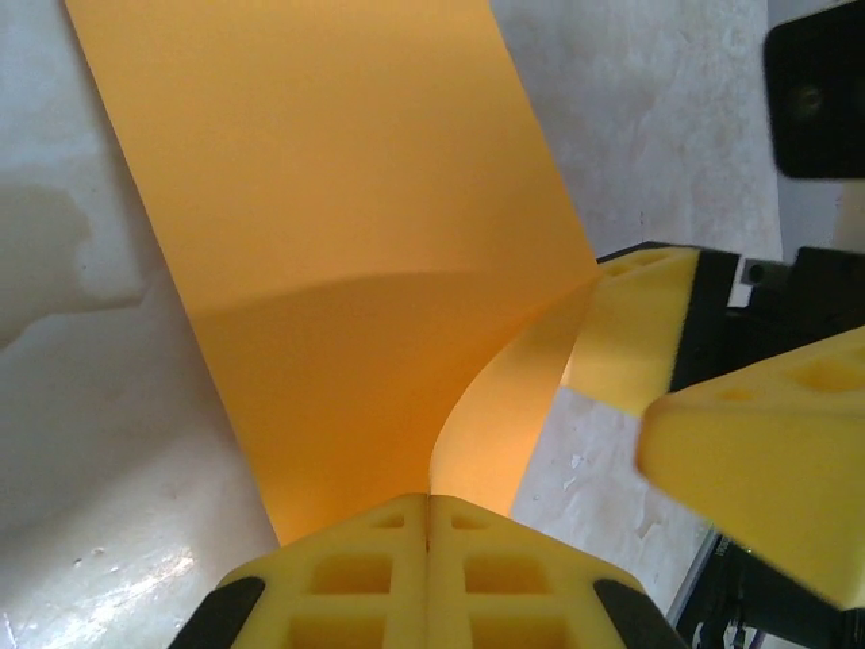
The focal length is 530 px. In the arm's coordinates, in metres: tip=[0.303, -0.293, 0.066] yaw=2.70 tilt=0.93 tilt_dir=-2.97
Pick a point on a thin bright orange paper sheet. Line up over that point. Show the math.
Thin bright orange paper sheet: pixel (368, 229)
Spot straight below the gripper: (287, 478)
Error right in the image ~ 0.016 m
Error up in the image ~ 0.060 m
Image right, in the arm's axes = (cos(yaw), sin(yaw)) = (cos(2.70), sin(2.70)) = (-0.904, 0.427)
Image up, in the arm's axes = (-sin(yaw), cos(yaw)) = (-0.427, -0.904)
Move = error right * image right + error up * image up = 0.016 * (-0.904, 0.427) + 0.060 * (-0.427, -0.904) = (-0.040, -0.047) m
Target = tip + move = (0.303, -0.293) + (-0.040, -0.047) = (0.263, -0.340) m
Distance to move = sqrt((-0.040)**2 + (-0.047)**2) = 0.062 m
Already lined up (within 0.02 m)? 0.062 >= 0.02, so no
